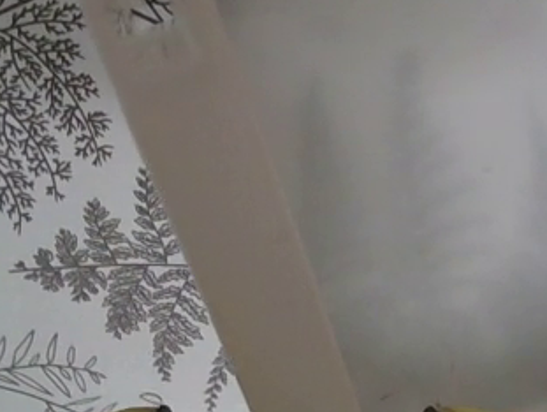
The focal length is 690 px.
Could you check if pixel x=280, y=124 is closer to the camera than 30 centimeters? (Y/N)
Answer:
Y.
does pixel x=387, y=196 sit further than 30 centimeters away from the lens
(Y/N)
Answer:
N.
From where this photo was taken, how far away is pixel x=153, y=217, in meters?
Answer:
0.140 meters.
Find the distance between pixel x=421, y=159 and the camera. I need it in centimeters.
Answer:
14.6 centimeters.
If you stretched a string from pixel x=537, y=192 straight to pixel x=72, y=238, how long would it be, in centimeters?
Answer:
10.1 centimeters.
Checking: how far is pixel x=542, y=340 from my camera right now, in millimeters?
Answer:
166 millimeters.
